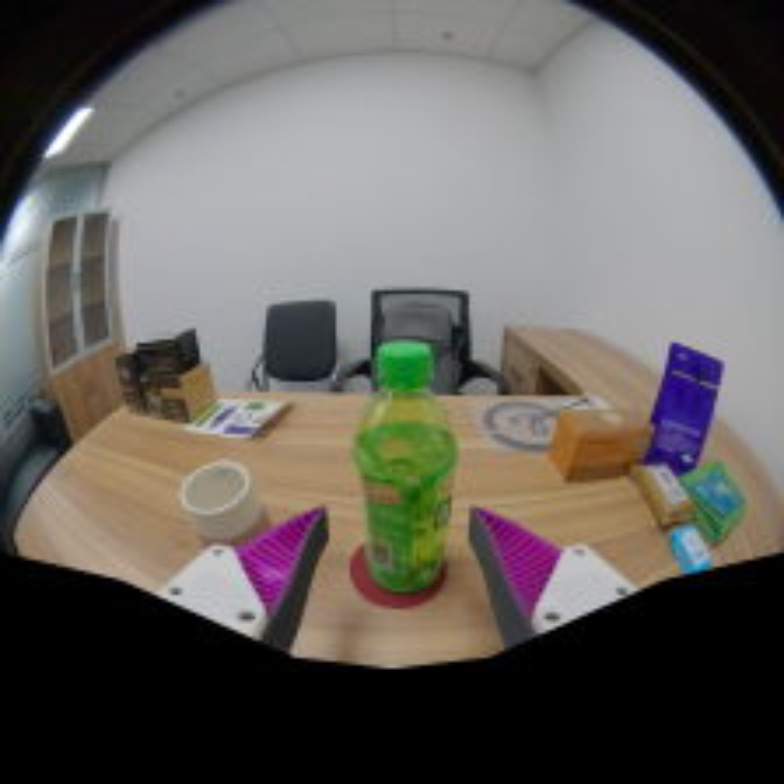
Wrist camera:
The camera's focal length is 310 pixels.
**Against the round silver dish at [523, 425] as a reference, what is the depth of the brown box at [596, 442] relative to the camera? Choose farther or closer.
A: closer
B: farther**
A: closer

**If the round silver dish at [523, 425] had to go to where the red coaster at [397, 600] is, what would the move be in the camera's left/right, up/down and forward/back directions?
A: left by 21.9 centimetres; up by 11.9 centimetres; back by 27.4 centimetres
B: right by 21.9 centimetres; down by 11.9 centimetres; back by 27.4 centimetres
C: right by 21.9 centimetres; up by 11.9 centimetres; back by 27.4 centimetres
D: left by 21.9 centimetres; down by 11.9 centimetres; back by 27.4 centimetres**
D: left by 21.9 centimetres; down by 11.9 centimetres; back by 27.4 centimetres

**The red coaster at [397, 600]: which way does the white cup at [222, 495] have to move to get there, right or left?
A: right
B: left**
A: right

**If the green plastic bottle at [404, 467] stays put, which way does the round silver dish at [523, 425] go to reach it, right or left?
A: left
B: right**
A: left

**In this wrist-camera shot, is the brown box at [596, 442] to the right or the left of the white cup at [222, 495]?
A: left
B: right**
B: right

